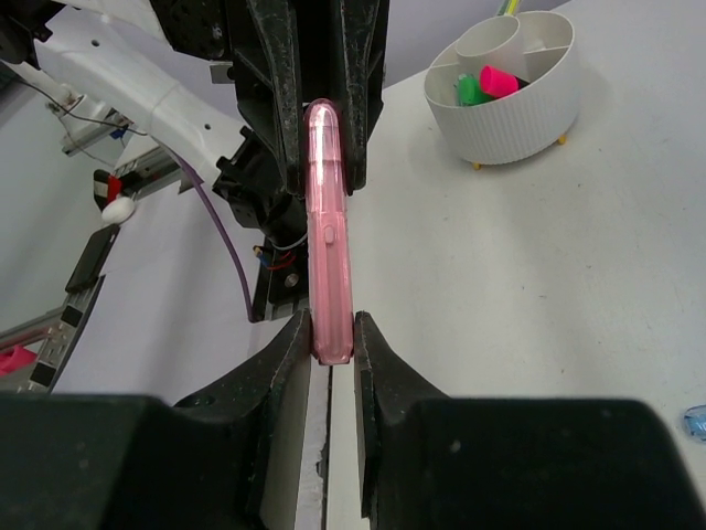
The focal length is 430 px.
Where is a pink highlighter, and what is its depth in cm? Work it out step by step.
Location: (329, 260)
Edges: (319, 99), (334, 363)
Size in the image = sqrt((334 - 319)^2 + (363 - 99)^2) = 264 px
True size: about 8.4 cm
Distance from the camera = focal length * true size / size in the image = 430 * 8.4 / 264 = 13.7 cm
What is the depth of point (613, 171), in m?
0.40
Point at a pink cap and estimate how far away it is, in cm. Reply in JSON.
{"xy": [499, 83], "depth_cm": 37.8}
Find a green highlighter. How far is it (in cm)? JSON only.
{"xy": [469, 91], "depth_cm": 39.3}
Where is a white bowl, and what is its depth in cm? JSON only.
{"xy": [501, 131], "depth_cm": 41.2}
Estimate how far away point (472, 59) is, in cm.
39.9
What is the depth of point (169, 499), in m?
0.04
